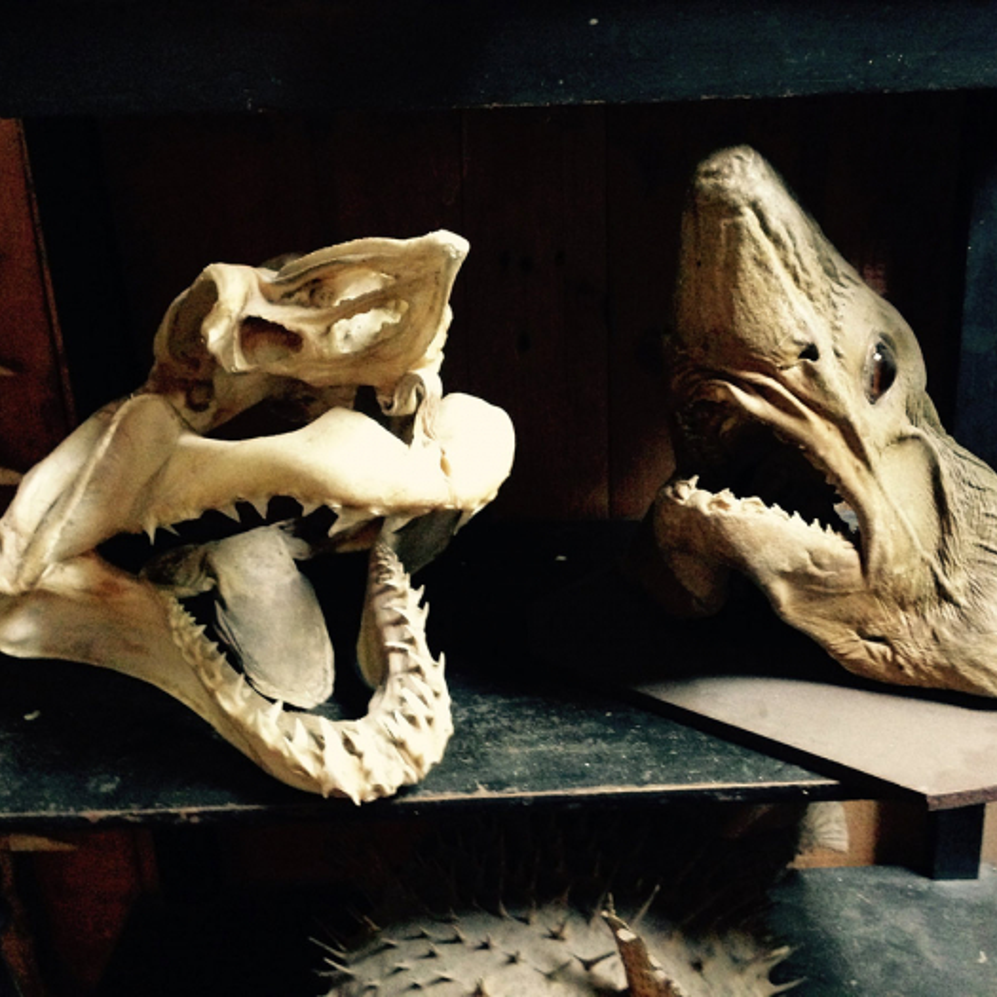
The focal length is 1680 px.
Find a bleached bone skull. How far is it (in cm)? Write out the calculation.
Position in the image: (253, 568)
Edge pixels: (173, 694), (441, 232)
Apparent size = sqrt((441 - 173)^2 + (694 - 232)^2) = 534 px
Actual size ≈ 28.5 cm
Depth = focal length * actual size / apparent size = 1680 * 28.5 / 534 = 89.7 cm
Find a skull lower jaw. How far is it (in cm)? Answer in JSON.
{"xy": [221, 692], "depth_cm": 89.9}
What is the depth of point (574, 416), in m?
1.21
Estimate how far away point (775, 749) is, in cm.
91.7
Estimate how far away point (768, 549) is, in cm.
91.2
